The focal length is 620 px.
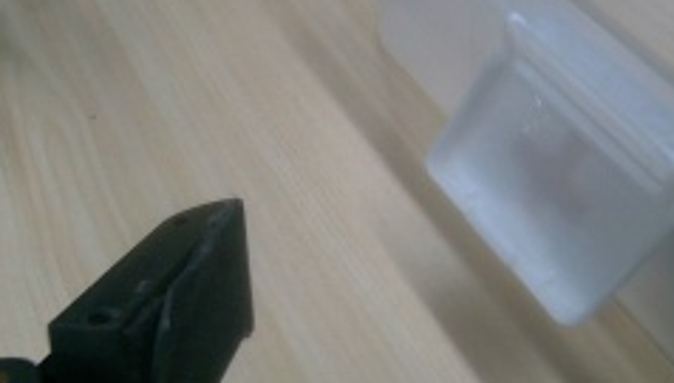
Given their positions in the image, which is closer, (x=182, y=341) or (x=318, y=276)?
(x=182, y=341)

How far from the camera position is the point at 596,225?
14.7cm

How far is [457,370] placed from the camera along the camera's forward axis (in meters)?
0.208

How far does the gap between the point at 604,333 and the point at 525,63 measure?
0.108 m

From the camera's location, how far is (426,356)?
0.213 m

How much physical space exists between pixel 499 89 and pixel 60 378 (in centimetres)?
12.9

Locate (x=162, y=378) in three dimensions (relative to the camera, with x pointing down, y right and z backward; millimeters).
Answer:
(21, -19, -72)

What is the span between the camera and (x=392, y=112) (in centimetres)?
26.9

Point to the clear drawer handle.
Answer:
(562, 168)

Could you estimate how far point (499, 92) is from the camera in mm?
165

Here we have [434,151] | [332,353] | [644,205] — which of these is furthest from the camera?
[332,353]

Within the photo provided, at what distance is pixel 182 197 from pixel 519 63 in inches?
6.24

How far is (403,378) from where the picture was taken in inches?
8.28

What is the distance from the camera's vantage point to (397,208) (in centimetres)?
24.5

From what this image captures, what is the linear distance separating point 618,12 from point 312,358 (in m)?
0.211

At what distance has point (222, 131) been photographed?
278 mm

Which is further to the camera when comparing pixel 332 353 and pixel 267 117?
pixel 267 117

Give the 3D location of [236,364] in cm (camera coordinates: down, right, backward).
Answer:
(6.1, -3.4, -22.4)
